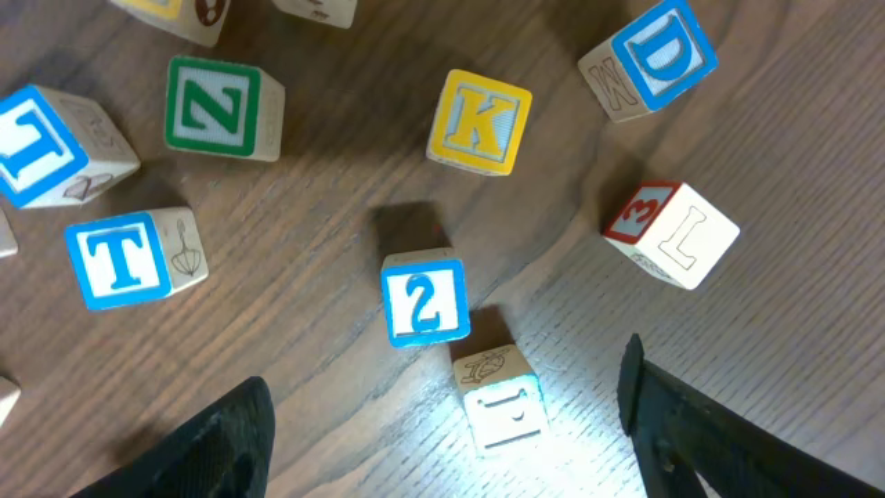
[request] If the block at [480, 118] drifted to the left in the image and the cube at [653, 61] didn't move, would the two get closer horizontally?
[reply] no
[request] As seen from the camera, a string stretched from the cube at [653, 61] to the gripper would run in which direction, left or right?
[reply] left
